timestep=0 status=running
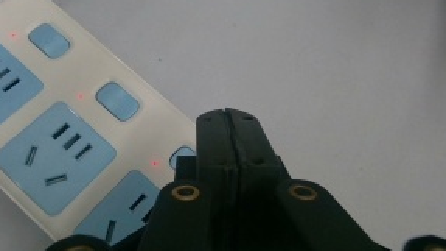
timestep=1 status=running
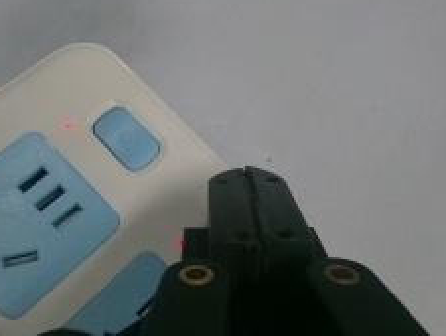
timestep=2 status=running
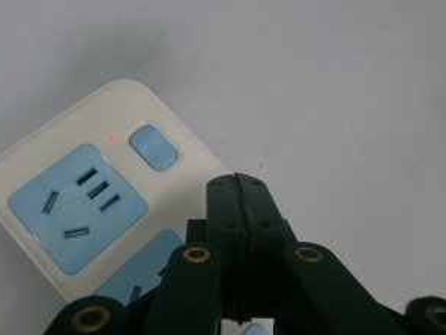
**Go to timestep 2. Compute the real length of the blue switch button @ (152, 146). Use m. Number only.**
0.018

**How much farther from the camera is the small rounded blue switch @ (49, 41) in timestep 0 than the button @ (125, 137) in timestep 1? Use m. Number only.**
0.034

